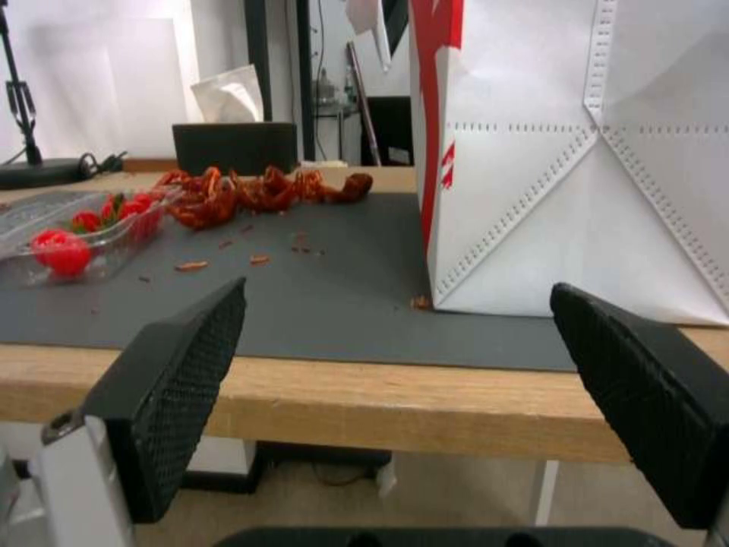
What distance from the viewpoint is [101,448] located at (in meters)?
0.066

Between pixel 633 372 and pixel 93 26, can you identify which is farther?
pixel 93 26

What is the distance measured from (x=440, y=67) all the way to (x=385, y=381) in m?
0.152

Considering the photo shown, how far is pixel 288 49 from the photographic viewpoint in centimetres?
112.2

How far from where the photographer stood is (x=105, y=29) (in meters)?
0.783

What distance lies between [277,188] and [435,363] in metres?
0.378

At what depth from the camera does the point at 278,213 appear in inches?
19.53

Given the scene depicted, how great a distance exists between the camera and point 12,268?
1.012 feet

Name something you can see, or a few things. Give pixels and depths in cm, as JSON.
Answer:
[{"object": "bag", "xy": [562, 151], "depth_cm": 21.8}]

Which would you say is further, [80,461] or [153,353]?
[153,353]

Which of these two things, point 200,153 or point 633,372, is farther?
point 200,153

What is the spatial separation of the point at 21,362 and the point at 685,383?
312mm

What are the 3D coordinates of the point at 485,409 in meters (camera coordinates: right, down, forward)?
(0.055, 0.047, 0.171)

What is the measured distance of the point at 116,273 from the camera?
33.8cm

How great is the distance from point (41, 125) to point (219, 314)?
1.083 m

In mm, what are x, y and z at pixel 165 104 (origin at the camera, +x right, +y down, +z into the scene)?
(-436, -277, 785)

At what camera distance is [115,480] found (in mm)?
67

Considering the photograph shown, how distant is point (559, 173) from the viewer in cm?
22.1
